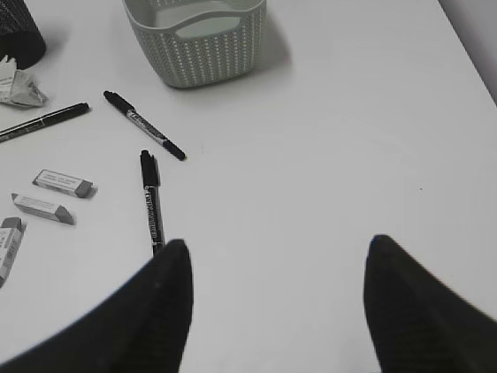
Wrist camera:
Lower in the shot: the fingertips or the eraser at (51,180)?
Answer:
The fingertips
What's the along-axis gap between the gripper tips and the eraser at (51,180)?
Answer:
29.1 centimeters
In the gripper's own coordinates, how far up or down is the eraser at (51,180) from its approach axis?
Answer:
Down 10.3 centimeters
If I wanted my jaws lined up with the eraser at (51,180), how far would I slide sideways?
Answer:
Left 21.6 centimeters
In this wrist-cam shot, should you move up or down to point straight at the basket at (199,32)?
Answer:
Up
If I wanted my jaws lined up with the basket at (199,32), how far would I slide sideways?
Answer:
Left 8.4 centimeters
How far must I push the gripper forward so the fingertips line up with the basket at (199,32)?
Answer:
42.3 centimeters
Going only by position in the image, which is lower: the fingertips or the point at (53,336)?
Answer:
The point at (53,336)
